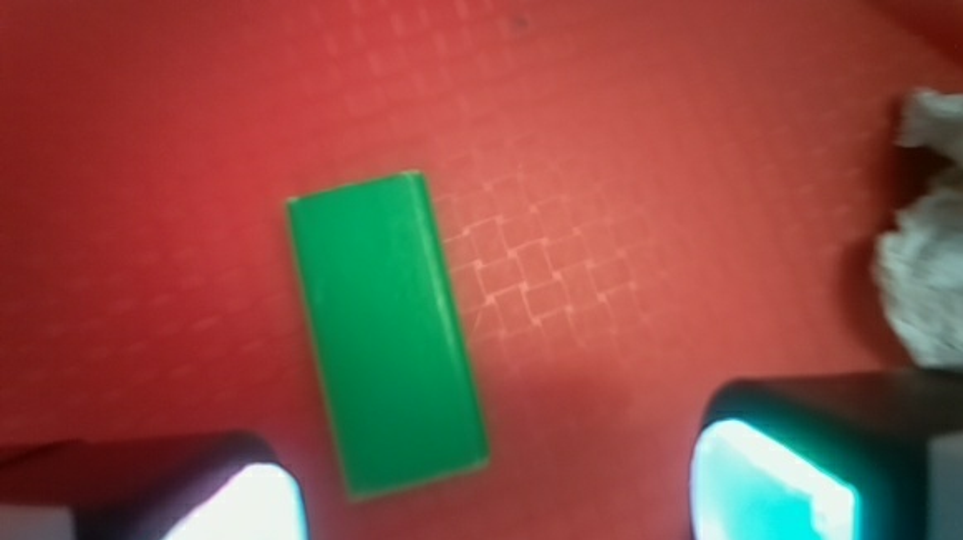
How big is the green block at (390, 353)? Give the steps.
Actual span ≈ 6.0 cm
Edges: (350, 185), (421, 483)
Span in pixels = √((421 − 350)² + (483 − 185)²) = 306 px
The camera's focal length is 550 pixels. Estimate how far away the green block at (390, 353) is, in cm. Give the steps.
Depth = focal length × actual span / span in pixels = 550 × 6.0 / 306 = 10.8 cm
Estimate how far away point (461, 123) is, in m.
0.129
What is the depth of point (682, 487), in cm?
12.4
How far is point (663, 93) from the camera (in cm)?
13.5
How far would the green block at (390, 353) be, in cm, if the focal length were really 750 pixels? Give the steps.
Depth = focal length × actual span / span in pixels = 750 × 6.0 / 306 = 14.7 cm
